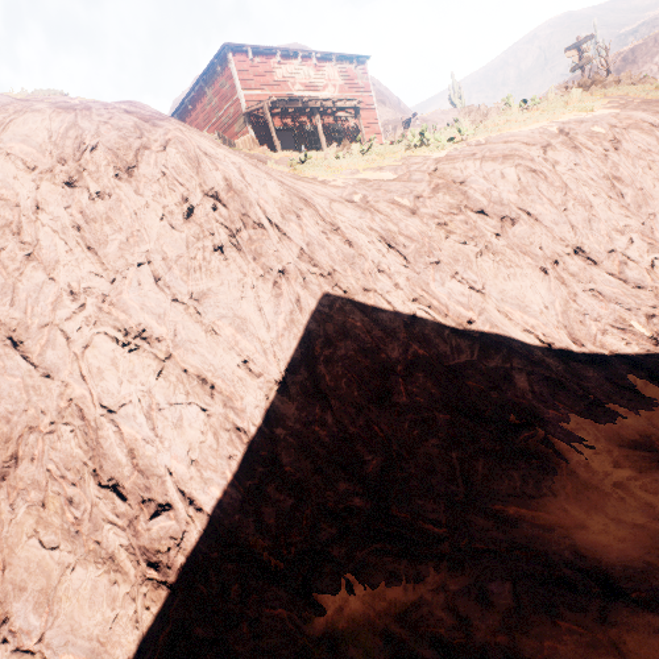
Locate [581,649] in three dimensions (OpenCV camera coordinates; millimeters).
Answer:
(1784, 2275, 2933)

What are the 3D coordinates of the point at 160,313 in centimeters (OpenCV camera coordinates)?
(-220, -20, 535)

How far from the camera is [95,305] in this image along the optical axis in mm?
5275

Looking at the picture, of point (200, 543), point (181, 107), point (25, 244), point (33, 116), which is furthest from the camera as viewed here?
point (181, 107)

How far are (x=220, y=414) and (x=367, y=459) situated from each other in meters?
1.79

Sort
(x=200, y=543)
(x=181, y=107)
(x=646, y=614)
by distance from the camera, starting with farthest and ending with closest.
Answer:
(x=181, y=107) > (x=200, y=543) > (x=646, y=614)

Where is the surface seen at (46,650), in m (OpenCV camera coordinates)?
(-2.47, 2.80, 3.30)

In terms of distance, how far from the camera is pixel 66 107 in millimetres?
7045

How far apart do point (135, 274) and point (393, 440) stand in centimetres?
397

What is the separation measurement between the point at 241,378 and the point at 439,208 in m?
4.69

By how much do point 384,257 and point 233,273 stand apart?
235cm

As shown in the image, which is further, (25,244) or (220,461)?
(25,244)

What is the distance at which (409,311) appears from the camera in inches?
245

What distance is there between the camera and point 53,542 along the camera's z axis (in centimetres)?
383

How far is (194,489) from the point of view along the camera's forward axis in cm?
430

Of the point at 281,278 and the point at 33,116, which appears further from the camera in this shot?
the point at 33,116

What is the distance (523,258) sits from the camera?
7.17 metres

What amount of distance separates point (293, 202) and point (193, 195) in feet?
5.03

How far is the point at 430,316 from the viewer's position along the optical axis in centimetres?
629

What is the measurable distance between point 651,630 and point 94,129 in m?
8.70

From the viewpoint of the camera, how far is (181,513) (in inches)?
163

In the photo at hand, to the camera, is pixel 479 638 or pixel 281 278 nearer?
pixel 479 638

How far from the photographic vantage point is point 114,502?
4.09m
